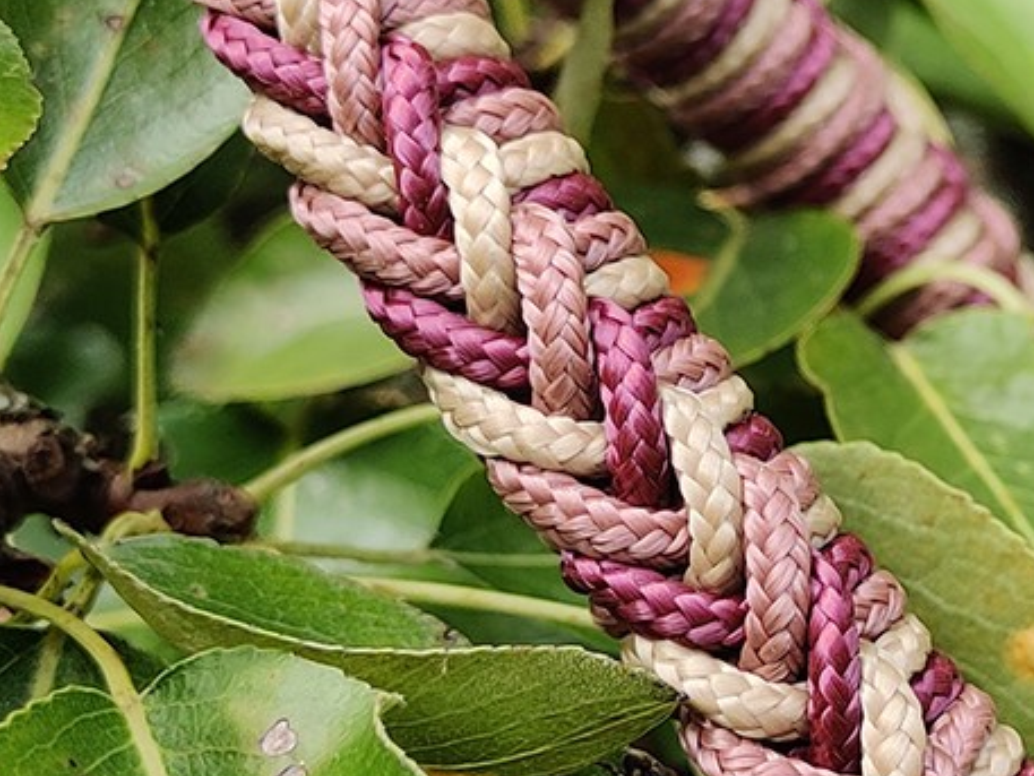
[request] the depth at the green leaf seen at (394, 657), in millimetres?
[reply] 170
